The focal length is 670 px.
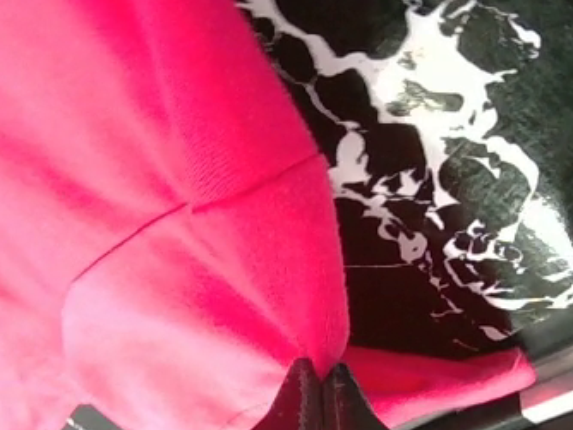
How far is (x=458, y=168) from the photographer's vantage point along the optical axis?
17.6 cm

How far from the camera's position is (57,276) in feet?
0.727

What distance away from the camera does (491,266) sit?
0.199 meters

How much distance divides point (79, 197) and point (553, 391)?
0.182m

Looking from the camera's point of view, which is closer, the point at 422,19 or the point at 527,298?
the point at 422,19

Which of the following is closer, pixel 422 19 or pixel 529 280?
pixel 422 19

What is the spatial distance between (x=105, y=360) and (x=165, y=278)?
5.6cm

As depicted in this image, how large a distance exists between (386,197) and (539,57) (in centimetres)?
5.5

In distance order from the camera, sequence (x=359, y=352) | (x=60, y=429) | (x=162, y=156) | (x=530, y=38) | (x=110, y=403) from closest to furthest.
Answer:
(x=530, y=38) < (x=162, y=156) < (x=359, y=352) < (x=110, y=403) < (x=60, y=429)

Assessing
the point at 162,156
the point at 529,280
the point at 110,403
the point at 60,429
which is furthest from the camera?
the point at 60,429

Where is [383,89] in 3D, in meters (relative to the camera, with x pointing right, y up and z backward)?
(0.023, 0.030, -0.163)

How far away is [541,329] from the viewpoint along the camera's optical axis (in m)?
0.219

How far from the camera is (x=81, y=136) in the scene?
7.08 inches

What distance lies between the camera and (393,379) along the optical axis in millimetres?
222

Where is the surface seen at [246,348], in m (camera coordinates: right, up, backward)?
(-0.012, -0.041, -0.204)

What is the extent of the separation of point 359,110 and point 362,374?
0.097 meters

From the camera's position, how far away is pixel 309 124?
0.569ft

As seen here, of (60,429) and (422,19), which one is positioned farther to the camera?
(60,429)

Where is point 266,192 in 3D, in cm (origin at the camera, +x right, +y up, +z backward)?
(-0.4, 0.5, -16.3)

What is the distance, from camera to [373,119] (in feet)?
0.556

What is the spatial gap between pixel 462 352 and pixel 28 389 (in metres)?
0.180

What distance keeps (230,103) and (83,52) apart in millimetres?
37

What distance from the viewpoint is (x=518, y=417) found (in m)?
0.253
